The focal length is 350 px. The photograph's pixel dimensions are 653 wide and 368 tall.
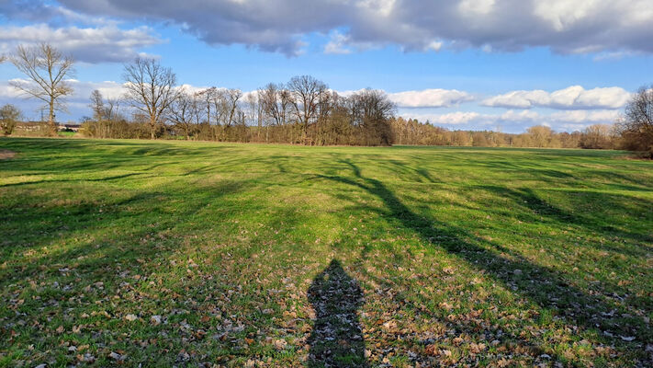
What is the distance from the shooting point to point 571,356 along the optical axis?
6.24 meters

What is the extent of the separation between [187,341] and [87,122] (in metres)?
86.8

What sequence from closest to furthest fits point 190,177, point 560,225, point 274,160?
1. point 560,225
2. point 190,177
3. point 274,160

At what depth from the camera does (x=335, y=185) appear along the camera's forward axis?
2414 cm

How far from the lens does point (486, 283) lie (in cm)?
962

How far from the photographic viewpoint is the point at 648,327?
23.6ft

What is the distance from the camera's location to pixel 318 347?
21.9 feet

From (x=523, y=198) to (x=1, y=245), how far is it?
948 inches

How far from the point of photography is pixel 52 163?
28859mm

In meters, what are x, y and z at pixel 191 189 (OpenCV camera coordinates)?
(-8.11, 0.30, 21.11)

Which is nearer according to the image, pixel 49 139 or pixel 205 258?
pixel 205 258

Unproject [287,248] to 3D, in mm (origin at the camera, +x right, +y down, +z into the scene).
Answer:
(-1392, 2282, 12391)

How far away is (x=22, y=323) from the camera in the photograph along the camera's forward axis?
6.70m

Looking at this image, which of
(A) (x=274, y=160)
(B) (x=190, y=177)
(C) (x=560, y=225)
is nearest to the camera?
(C) (x=560, y=225)

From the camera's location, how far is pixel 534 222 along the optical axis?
53.8ft

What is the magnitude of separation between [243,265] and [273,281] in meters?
1.45

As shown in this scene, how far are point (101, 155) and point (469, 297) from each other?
3922 centimetres

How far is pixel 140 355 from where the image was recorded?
605 cm

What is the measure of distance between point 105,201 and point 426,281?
15.3 metres

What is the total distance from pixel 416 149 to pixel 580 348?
70318 mm

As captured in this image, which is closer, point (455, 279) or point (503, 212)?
point (455, 279)

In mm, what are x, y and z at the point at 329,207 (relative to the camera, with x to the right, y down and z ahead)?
(143, 1218, 18281)

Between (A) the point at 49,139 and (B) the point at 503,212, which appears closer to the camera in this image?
(B) the point at 503,212
